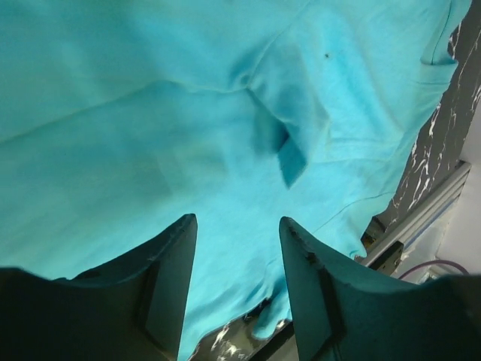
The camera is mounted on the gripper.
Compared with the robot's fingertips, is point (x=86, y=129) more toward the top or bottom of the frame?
top
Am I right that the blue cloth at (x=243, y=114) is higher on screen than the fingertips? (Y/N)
Y
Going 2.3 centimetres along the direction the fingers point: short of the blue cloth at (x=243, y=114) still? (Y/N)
Y
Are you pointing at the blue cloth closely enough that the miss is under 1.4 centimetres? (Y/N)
N
